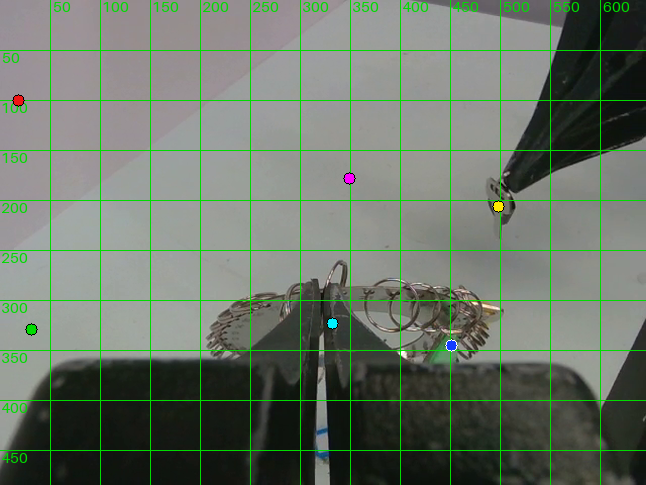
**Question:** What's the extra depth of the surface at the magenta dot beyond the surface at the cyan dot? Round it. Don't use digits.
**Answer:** forty-four centimetres

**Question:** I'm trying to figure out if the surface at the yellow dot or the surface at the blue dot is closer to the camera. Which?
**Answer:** the surface at the blue dot

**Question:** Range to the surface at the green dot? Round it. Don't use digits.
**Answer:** forty-nine centimetres

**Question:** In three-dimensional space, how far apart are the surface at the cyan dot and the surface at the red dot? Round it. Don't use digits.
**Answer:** fifty-nine centimetres

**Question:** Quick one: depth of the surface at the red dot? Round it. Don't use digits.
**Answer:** fifty centimetres

